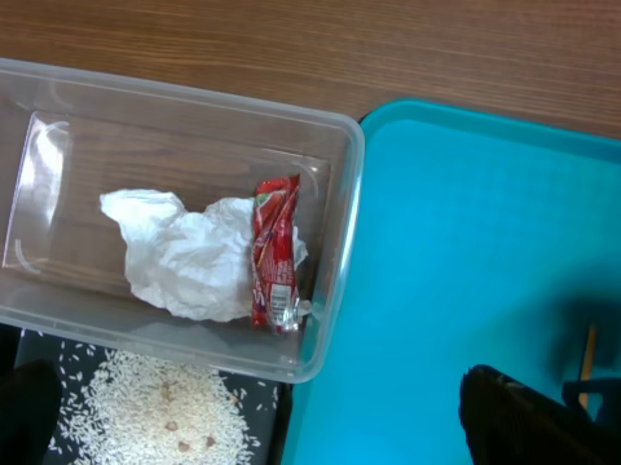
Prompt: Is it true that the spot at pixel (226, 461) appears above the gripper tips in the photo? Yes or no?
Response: no

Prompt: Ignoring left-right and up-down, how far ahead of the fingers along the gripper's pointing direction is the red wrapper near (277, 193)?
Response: roughly 10.5 inches

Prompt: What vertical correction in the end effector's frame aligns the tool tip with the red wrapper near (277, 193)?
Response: 2.2 inches down

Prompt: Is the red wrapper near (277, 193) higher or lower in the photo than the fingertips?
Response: higher

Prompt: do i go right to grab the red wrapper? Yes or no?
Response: yes

